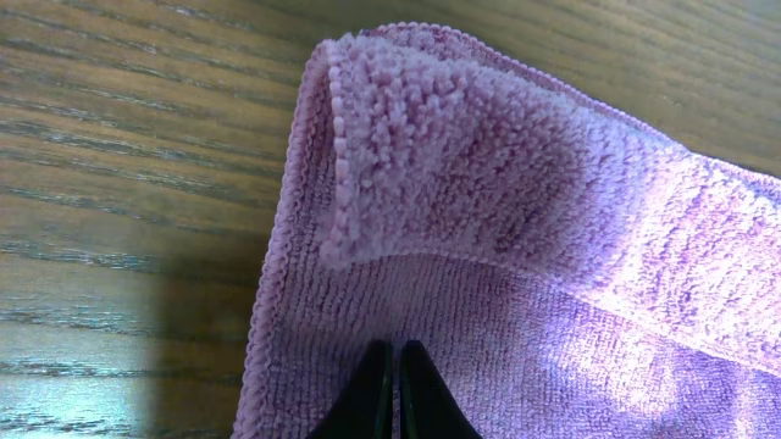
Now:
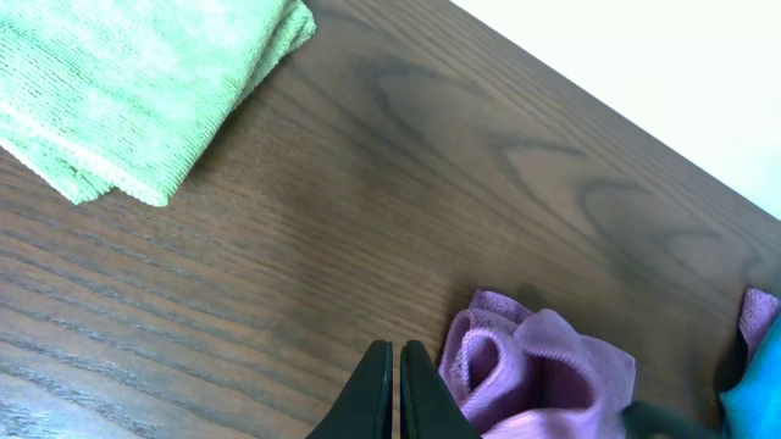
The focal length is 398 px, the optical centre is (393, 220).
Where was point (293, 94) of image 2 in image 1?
out of view
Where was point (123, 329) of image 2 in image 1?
out of view
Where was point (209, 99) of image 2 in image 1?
out of view
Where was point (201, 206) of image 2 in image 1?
out of view
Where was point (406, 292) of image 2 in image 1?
[62, 30]
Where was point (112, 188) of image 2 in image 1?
out of view
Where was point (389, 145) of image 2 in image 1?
out of view
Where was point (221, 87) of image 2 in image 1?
out of view
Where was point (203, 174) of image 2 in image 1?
out of view
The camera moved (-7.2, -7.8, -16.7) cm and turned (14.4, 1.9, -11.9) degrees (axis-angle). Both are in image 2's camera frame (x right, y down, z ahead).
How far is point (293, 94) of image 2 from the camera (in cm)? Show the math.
Same point in image 1: out of view, so can't triangulate
Depth by eye ≈ 24.9 cm
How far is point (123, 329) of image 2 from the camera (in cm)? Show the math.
Same point in image 1: out of view, so can't triangulate
Depth by eye ≈ 19.0 cm
